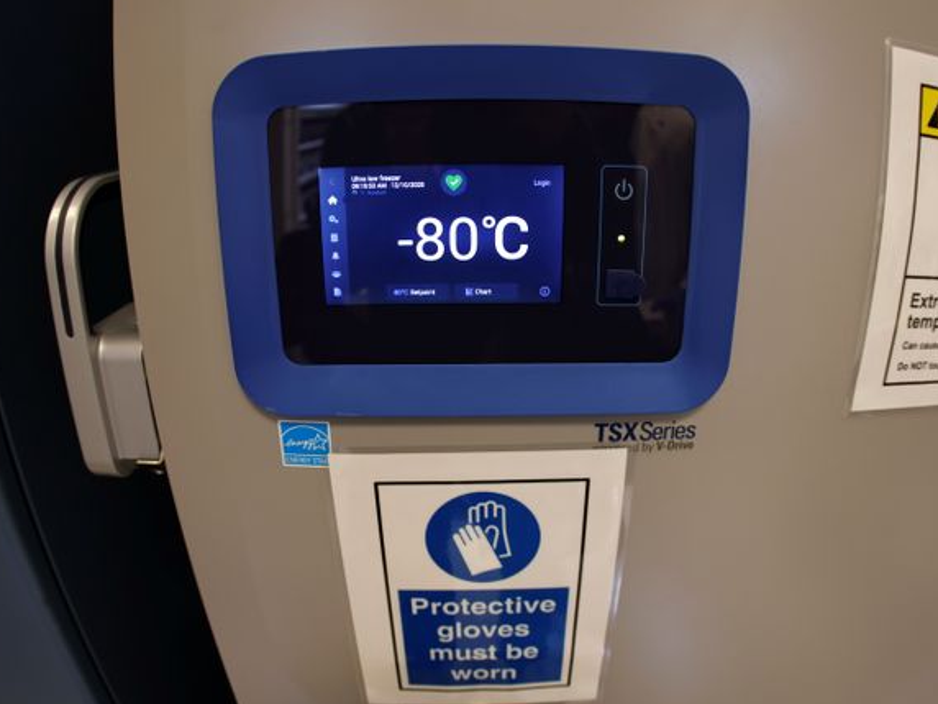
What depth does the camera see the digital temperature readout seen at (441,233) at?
0.35 meters.
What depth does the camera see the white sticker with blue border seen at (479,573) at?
0.41 meters.
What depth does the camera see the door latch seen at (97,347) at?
0.40 meters.
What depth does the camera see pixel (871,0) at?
0.35 meters.
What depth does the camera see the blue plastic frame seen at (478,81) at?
0.34 meters.
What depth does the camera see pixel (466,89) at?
0.34 meters.
